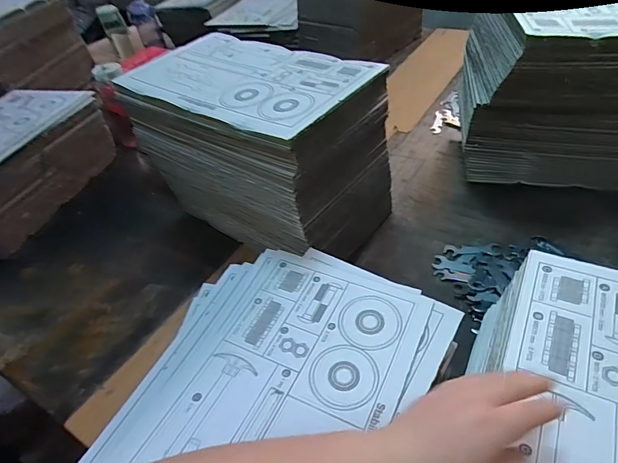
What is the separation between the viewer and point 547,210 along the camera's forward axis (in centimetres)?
73.3

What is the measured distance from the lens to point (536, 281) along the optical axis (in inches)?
16.75

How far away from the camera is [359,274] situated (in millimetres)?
542

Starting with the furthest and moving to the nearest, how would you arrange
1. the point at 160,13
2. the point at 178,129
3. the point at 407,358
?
the point at 160,13, the point at 178,129, the point at 407,358

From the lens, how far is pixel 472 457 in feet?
0.869

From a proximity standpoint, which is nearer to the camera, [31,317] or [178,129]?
[178,129]

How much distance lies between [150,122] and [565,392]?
26.15 inches

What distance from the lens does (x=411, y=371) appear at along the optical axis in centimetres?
44.2

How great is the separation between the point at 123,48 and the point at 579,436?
185.2 centimetres

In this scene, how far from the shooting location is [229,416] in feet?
1.400

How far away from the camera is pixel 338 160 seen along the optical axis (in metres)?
0.579

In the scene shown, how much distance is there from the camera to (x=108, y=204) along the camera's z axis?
2.995ft

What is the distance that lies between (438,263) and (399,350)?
27.3cm

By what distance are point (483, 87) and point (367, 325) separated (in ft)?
1.544

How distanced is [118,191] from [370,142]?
0.581 m

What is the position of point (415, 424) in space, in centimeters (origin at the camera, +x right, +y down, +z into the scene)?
(7.3, 13.2, 27.8)

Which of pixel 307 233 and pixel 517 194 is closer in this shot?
pixel 307 233

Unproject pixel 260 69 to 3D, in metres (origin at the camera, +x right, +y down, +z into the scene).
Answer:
(-0.075, -0.252, 0.643)

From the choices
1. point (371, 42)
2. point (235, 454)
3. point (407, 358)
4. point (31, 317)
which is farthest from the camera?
point (371, 42)

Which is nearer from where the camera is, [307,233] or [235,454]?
[235,454]

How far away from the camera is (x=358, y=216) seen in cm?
68.9

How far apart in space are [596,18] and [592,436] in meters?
0.585

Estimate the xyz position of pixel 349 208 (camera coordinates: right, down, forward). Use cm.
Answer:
(6.6, -3.7, 65.1)
